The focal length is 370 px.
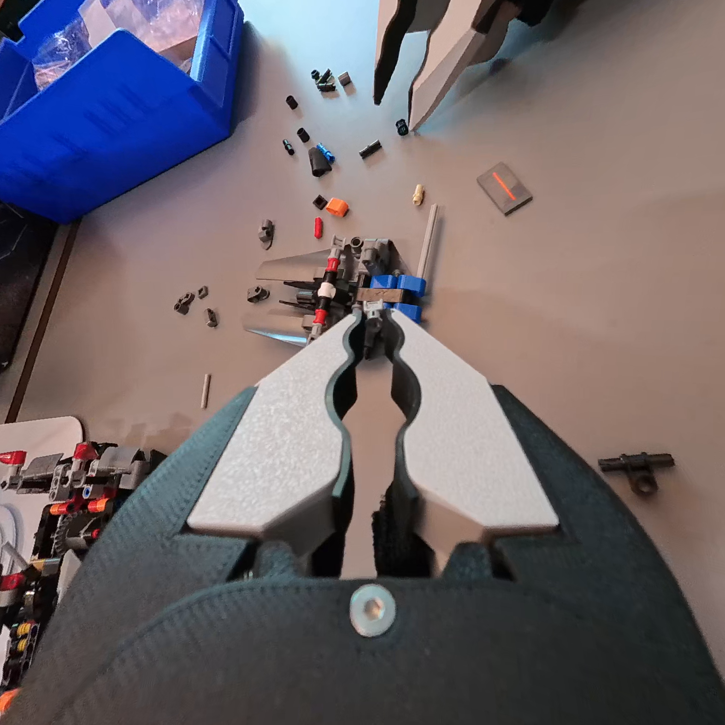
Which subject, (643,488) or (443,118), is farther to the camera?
(443,118)

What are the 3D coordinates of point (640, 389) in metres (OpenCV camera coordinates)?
(0.114, 0.011, 0.148)

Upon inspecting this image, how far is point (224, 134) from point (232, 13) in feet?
0.418

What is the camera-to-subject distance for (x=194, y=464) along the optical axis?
0.076 meters

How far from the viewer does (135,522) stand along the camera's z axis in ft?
0.216

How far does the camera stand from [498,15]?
0.645 ft

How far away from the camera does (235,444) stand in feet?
0.262

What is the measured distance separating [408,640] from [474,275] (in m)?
0.178

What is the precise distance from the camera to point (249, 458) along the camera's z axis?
3.03 inches

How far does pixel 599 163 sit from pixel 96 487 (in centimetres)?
34.3

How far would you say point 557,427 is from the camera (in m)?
0.158

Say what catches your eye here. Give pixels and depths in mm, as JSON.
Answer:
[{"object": "partly built lego sub-assembly", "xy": [345, 283], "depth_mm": 218}, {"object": "larger built model", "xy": [57, 513], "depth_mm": 255}, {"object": "blue bin", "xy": [91, 111], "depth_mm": 312}]

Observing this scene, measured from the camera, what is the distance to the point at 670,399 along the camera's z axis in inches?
5.62

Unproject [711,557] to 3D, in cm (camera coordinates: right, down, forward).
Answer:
(12.1, 6.7, 12.6)

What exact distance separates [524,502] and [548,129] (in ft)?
0.716

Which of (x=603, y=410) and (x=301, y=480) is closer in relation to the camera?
(x=301, y=480)

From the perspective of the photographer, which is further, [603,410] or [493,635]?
[603,410]

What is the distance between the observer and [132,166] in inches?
14.68
